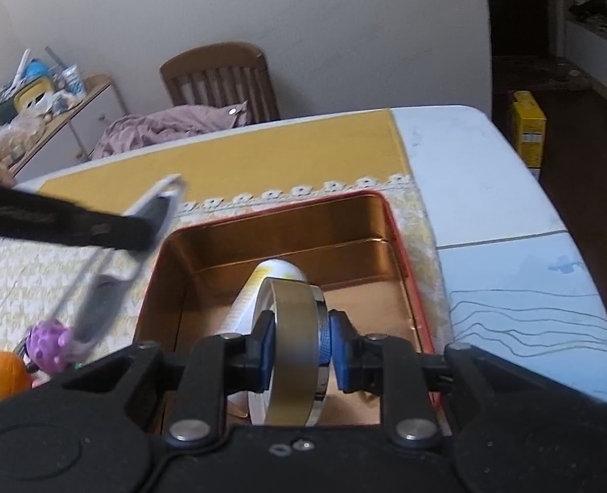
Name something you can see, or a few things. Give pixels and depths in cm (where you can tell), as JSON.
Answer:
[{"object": "tape roll", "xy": [295, 342], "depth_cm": 12.6}, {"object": "white-and-yellow tube", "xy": [262, 286]}]

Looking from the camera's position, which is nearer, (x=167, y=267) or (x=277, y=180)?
(x=167, y=267)

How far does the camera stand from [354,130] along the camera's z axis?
488 mm

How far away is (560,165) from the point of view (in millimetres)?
1432

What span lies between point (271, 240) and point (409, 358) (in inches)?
9.66

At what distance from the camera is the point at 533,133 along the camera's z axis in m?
1.239

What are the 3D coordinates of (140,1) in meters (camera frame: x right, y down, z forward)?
(-0.531, -0.785, 0.973)

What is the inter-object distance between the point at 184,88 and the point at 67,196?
0.766 meters

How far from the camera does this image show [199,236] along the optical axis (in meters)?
0.316

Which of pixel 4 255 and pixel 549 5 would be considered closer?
pixel 4 255

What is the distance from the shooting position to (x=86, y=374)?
0.072m

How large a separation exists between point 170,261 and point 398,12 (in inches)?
41.91

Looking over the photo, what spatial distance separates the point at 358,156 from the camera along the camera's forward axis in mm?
442

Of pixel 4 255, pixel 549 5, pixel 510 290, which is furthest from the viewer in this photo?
pixel 549 5

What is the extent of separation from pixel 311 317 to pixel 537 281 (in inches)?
9.02

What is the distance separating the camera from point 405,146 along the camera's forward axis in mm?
440

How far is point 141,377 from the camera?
7.4cm

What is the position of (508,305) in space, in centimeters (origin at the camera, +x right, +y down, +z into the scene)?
(15.6, 4.6, 26.1)
